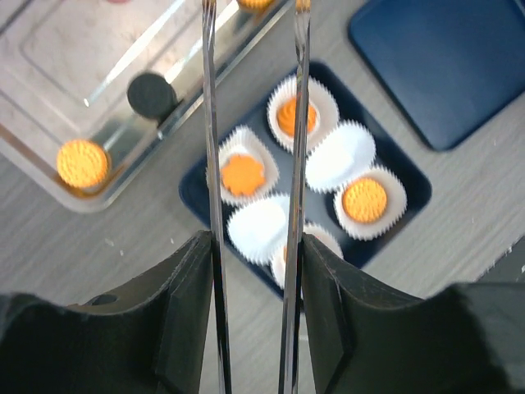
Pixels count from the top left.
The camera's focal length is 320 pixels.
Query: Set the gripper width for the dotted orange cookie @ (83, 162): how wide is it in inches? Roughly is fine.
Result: 2 inches
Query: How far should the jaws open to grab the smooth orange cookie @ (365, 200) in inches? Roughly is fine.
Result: 2 inches
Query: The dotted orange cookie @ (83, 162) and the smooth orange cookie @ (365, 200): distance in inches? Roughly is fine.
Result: 12 inches
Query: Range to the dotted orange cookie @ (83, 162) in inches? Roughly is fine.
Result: 13 inches
